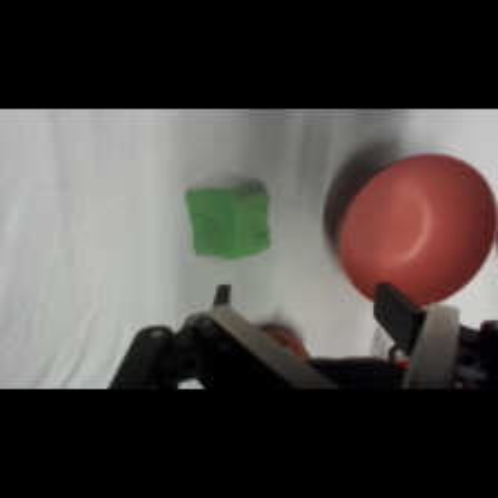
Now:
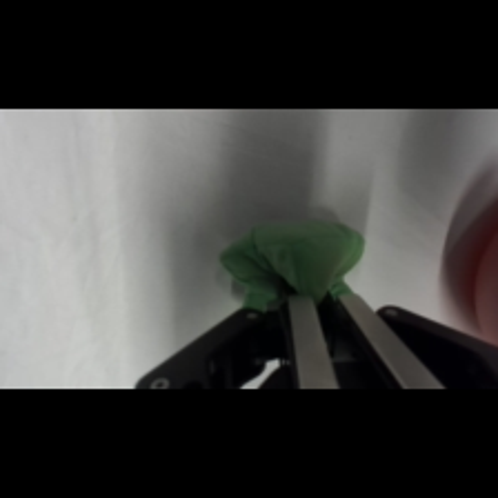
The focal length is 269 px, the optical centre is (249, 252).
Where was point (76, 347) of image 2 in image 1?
[102, 263]
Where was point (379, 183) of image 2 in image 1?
[281, 168]
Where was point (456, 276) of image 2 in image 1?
[332, 227]
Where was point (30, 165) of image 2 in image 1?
[80, 151]
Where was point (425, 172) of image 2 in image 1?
[308, 163]
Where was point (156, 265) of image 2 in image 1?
[152, 213]
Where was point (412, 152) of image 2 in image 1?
[299, 151]
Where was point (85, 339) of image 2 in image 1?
[108, 257]
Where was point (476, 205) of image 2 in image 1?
[340, 183]
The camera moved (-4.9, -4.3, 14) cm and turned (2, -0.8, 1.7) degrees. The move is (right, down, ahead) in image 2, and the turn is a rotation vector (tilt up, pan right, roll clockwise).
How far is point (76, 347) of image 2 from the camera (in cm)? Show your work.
Match in image 1: (102, 263)
Lens distortion: small
With the camera's turn undone = (102, 263) rotated by (-2, 0.8, -1.7) degrees = (107, 277)
Disparity in y = 277 - 347 = -70 px
Pixels from centre = 277 - 252 = 25 px
Depth = (focal length * move down - pixels from centre * move ahead) / disparity = (269 * (-4.3) - 25 * 14) / (-70) = (-1156.7 - 350) / (-70) = -1506.7 / (-70) = 21.5 cm
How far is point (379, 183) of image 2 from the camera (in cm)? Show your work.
Match in image 1: (281, 168)
Lens distortion: small
With the camera's turn undone = (281, 168) rotated by (-2, 0.8, -1.7) degrees = (282, 177)
Disparity in x = 282 - 379 = -97 px
Pixels from centre = 282 - 249 = 33 px
Depth = (focal length * move right - pixels from centre * move ahead) / disparity = (269 * (-4.9) - 33 * 14) / (-97) = (-1318.1 - 462) / (-97) = -1780.1 / (-97) = 18.4 cm
